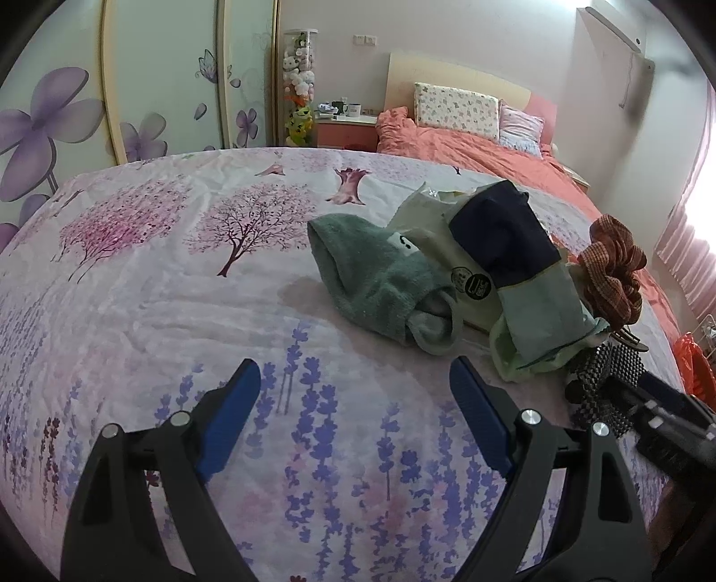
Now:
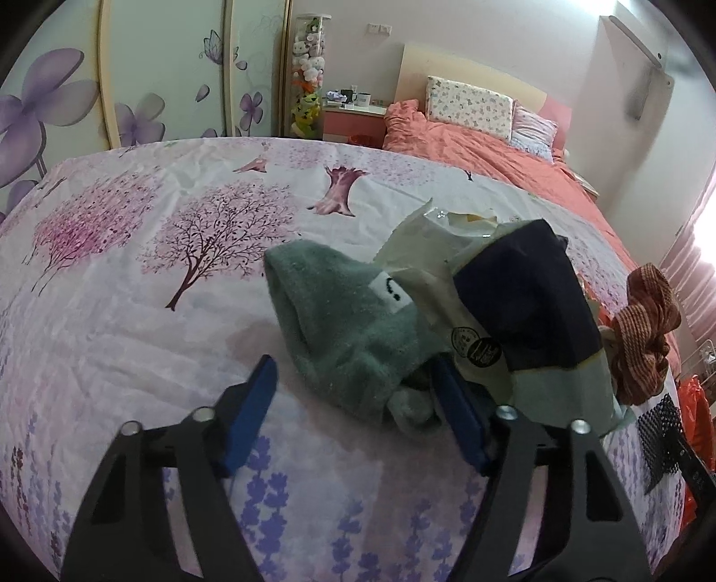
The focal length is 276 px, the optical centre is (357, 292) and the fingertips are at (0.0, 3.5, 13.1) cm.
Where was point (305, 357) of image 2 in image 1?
[342, 296]
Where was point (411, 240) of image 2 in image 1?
[413, 210]
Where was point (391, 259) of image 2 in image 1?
[400, 225]
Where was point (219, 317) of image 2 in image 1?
[267, 278]
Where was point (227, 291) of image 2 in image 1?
[271, 260]
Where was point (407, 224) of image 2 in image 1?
[408, 201]
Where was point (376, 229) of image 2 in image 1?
[384, 214]
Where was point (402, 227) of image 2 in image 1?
[404, 204]
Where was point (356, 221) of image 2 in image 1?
[367, 209]
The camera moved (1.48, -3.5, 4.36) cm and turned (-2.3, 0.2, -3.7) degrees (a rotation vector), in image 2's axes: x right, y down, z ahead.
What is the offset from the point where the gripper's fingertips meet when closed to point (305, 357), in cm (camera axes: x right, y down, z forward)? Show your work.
Same point in image 1: (342, 296)
Lens distortion: small
Corrected for the turn = (342, 296) rotated by (2.3, -0.2, 3.7) degrees = (341, 284)
Shift in y = 284 − 357 = -73 px
Pixels from centre = 284 − 292 = -8 px
Depth = (focal length × move down − pixels from centre × move ahead) ÷ shift = (276 × (-3.5) − (-8) × 4.36) ÷ (-73) = (-966 − (-34.88)) ÷ (-73) = -931.12 ÷ (-73) = 12.8 cm
Right of the camera = (x − centre x) × depth ÷ focal length = (305 − 357) × 12.8 ÷ 276 = -2.4 cm
Down from the camera = (y − centre y) × depth ÷ focal length = (357 − 292) × 12.8 ÷ 276 = 3.0 cm
Offset = (right, down, depth) − fingertips = (-2.4, 3.0, 12.8) − (0.0, 3.5, 13.1) = (-2.4, -0.5, -0.3) cm
Would the fingertips close on that exact spot? maybe
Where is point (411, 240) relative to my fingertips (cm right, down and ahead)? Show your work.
Same point in image 1: (413, 210)
Lens distortion: too large to triangulate
Depth by eye ≈ 13.6 cm
Right of the camera = (x − centre x) × depth ÷ focal length = (411 − 357) × 13.6 ÷ 276 = 2.7 cm
Down from the camera = (y − centre y) × depth ÷ focal length = (240 − 292) × 13.6 ÷ 276 = -2.6 cm
Offset = (right, down, depth) − fingertips = (2.7, -2.6, 13.6) − (0.0, 3.5, 13.1) = (2.7, -6.1, 0.5) cm
Would the fingertips close on that exact spot? no
